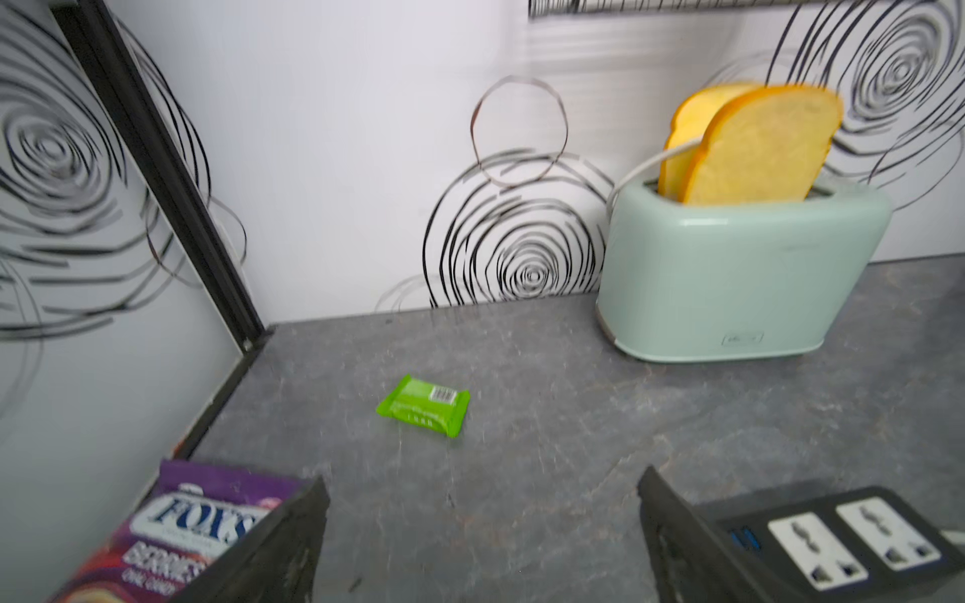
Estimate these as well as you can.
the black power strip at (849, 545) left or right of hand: right
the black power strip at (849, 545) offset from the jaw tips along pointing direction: 0.057 m
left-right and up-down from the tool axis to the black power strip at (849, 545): 0.224 m right, 0.125 m down
